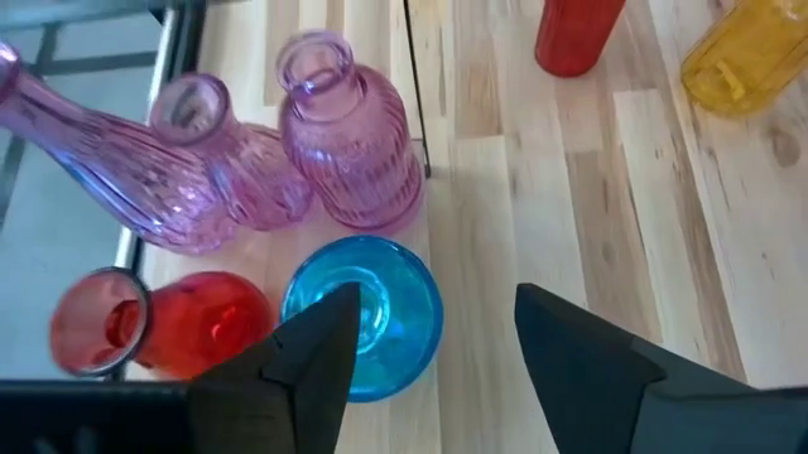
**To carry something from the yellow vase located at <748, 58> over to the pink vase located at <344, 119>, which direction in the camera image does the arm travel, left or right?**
Left.

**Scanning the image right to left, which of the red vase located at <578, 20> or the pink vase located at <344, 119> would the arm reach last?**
The pink vase.

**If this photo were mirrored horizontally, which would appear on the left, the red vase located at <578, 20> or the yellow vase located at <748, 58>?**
The yellow vase.

